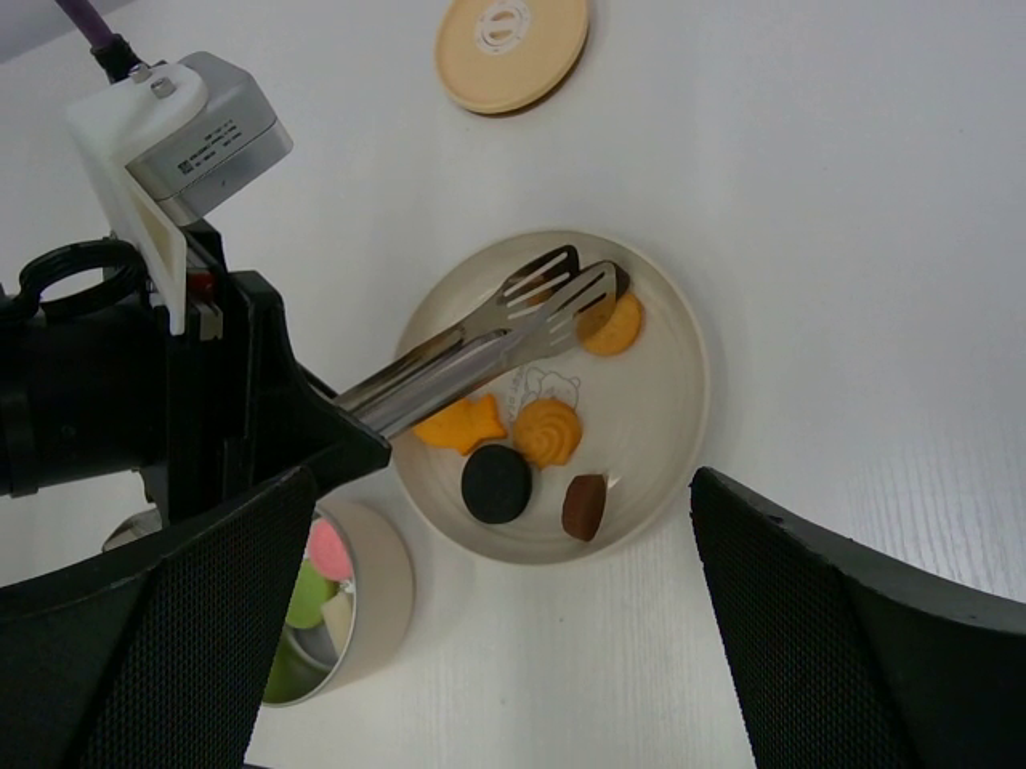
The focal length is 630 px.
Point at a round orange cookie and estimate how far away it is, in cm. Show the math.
Pixel: (616, 327)
Endpoints: (598, 354), (641, 304)
Apparent size = sqrt((641 - 598)^2 + (354 - 304)^2) = 66 px
Actual size ≈ 3.7 cm
Depth = focal length * actual size / apparent size = 630 * 3.7 / 66 = 35.3 cm
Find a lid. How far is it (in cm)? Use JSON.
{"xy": [513, 48], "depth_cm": 42.9}
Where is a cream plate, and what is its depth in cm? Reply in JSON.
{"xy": [664, 417], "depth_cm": 34.7}
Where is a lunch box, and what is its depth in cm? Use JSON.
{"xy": [361, 601], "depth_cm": 34.0}
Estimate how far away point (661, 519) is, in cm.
34.2
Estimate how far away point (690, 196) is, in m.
0.370
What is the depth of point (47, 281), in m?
0.181
